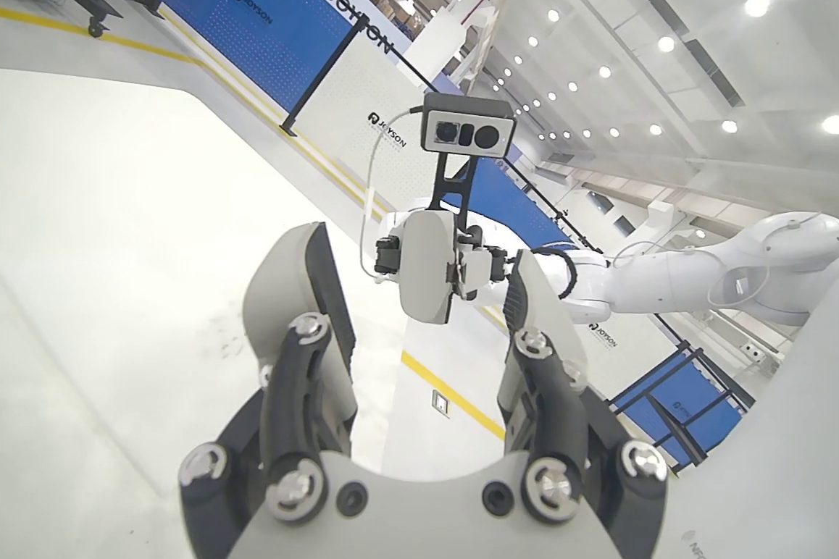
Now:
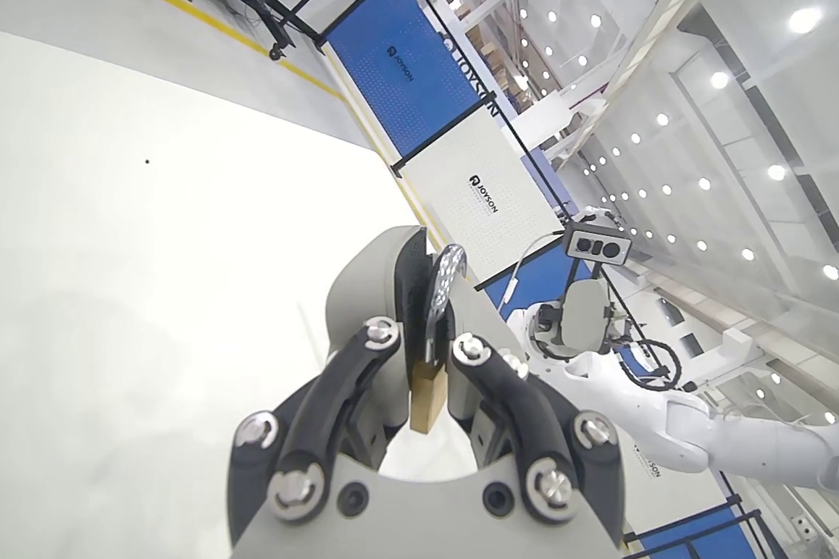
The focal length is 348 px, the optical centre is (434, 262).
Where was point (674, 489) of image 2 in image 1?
[631, 351]
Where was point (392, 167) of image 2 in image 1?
[281, 127]
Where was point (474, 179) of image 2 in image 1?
[373, 116]
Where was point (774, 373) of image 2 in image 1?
[698, 230]
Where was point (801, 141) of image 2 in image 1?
[683, 7]
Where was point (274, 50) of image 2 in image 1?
[93, 25]
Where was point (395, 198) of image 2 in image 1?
[218, 138]
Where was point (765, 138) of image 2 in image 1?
[650, 12]
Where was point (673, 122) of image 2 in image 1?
[564, 16]
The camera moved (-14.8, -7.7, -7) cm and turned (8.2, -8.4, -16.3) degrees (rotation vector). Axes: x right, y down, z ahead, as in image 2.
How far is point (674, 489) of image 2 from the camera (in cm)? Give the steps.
Same point in image 1: (631, 351)
Lens distortion: too large to triangulate
Depth by eye ≈ 353.2 cm
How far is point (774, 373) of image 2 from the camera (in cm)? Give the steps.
Same point in image 1: (698, 230)
Lens distortion: too large to triangulate
Depth by eye ≈ 521.1 cm
